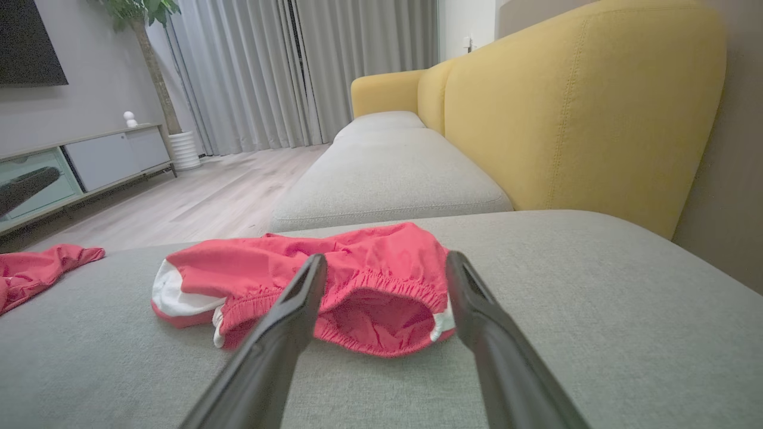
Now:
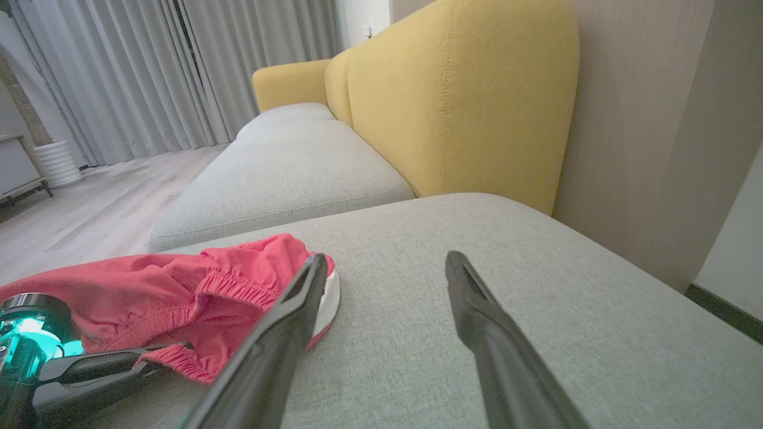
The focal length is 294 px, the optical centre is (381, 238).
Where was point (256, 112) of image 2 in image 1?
[349, 117]
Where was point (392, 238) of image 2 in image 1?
[507, 245]
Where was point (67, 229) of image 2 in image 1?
[187, 205]
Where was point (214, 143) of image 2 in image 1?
[309, 144]
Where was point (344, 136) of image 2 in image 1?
[440, 144]
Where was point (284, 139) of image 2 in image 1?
[383, 143]
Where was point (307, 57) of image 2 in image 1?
[402, 67]
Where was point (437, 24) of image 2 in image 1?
[566, 38]
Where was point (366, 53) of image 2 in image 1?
[472, 64]
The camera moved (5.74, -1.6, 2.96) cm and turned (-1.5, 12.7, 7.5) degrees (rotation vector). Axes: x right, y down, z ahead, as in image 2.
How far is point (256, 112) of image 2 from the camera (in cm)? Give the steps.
Same point in image 1: (349, 117)
Lens distortion: small
With the camera's turn undone = (349, 117) rotated by (1.5, -12.7, -7.5) degrees = (262, 111)
Disparity in x = 262 - 256 = 6 px, too small to triangulate
Estimated depth ~ 329.4 cm
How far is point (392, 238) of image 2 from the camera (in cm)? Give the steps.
Same point in image 1: (507, 245)
Lens distortion: small
With the camera's turn undone = (507, 245) rotated by (1.5, -12.7, -7.5) degrees = (435, 226)
Disparity in x = 435 - 392 = 43 px
Pixels from centre = 435 - 381 = 54 px
Depth = (focal length * move right - pixels from centre * move ahead) / disparity = (294 * 5.74 - 54 * 2.96) / 43 = (1687.56 - 159.84) / 43 = 1527.72 / 43 = 35.5 cm
